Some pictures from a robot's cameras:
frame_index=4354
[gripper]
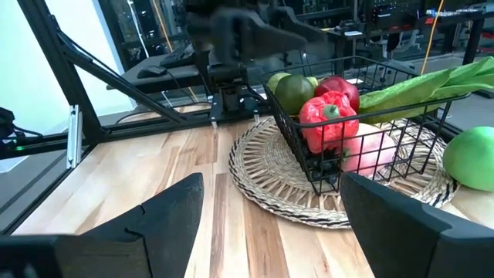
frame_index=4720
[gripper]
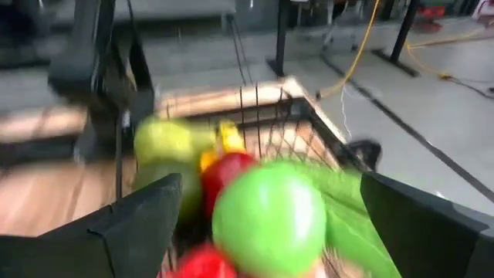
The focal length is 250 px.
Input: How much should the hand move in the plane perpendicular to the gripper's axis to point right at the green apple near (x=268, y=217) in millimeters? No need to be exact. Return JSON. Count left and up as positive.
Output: {"left_mm": 0, "up_mm": -41}
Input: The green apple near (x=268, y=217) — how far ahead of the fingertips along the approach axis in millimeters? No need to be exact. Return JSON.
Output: {"result_mm": 27}
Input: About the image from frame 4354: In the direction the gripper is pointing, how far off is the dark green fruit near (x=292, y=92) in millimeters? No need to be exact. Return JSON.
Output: {"result_mm": 293}
